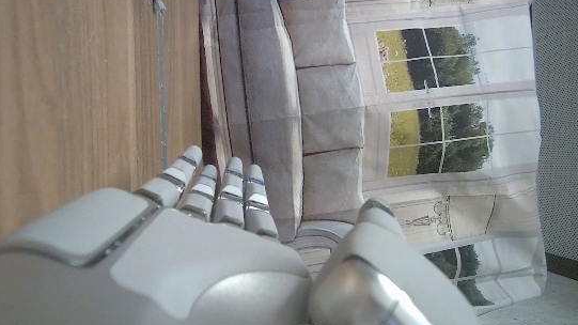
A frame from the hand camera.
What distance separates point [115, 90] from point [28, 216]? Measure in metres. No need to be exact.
0.11 metres
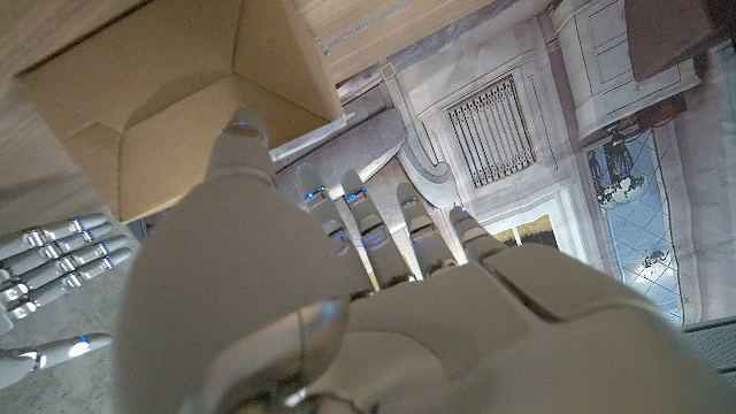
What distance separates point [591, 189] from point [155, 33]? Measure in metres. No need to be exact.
0.76 metres
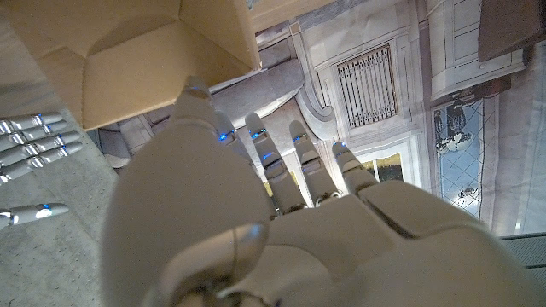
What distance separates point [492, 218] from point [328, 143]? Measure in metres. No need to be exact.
0.61 metres
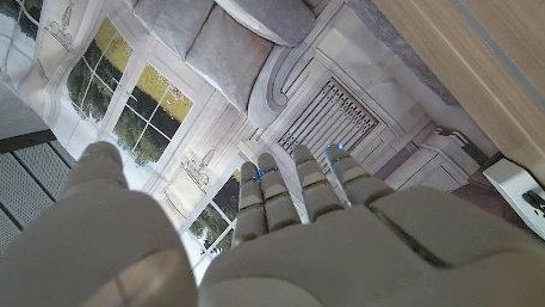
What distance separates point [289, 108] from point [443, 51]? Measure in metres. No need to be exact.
0.30 metres
